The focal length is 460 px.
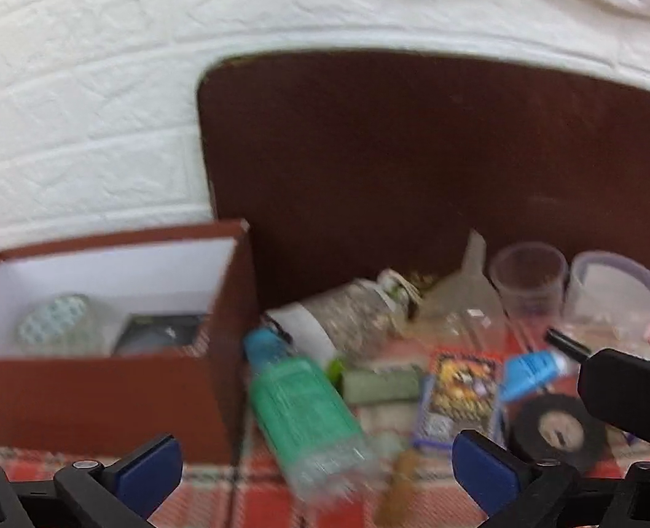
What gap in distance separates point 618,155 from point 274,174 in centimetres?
31.7

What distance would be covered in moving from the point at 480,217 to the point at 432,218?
45 mm

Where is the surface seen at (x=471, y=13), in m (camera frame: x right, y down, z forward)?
(0.122, -0.216, 0.333)

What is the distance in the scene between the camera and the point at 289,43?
1.152ft

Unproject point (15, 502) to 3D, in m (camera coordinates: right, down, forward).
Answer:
(-0.062, 0.045, 0.066)

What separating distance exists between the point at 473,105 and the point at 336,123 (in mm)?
114

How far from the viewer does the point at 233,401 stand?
1.021ft

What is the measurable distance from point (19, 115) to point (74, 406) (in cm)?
30.1

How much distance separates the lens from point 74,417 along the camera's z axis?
0.904 feet

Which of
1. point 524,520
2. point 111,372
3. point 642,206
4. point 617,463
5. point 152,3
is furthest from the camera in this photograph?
point 642,206

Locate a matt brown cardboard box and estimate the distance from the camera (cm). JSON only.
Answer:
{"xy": [78, 396], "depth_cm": 26.3}

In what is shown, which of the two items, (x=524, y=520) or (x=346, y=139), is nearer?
(x=524, y=520)

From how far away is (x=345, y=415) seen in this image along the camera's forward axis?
26.7 centimetres

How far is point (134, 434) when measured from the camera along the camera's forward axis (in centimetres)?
28.5

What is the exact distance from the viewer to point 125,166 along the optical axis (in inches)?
15.88

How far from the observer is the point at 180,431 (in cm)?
28.0

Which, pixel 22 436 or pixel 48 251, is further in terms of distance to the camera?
pixel 48 251

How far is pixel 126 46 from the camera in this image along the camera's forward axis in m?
0.35
